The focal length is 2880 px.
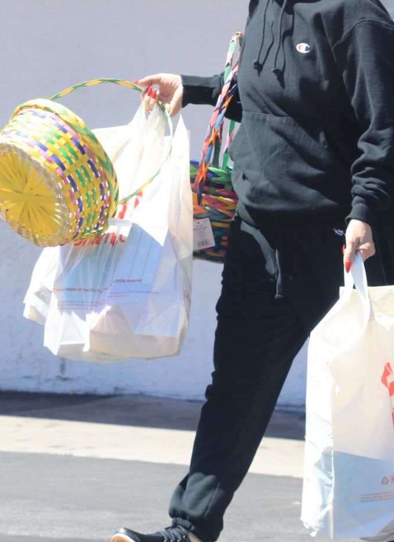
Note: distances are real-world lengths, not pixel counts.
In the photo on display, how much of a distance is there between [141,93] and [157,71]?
432 centimetres

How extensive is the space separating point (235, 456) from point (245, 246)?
1.93ft

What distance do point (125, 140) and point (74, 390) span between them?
5.03 meters

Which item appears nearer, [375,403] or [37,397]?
[375,403]

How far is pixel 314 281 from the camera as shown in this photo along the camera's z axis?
306 inches

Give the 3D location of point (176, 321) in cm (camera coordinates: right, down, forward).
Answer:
(-6, 14, 803)

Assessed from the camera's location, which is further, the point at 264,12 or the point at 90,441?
the point at 90,441

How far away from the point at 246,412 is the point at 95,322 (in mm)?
521

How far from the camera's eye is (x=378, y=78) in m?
7.29

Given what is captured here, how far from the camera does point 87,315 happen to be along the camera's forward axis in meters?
8.15

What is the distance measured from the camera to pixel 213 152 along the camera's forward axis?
8542 millimetres

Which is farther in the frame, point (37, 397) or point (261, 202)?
point (37, 397)

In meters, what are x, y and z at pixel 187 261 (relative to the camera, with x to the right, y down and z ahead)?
(-0.03, -0.03, 8.30)

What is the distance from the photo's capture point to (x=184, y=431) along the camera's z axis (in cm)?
1236

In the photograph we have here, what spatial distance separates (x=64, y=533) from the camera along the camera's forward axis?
9.16 meters

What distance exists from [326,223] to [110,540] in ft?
4.61

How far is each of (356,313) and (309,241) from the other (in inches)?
19.1

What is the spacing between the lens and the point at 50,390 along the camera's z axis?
1380 centimetres

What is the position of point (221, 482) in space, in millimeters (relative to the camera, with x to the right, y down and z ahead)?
(66, 574, 7827)

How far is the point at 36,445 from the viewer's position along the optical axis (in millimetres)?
11893

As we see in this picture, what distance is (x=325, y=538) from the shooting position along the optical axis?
865 centimetres
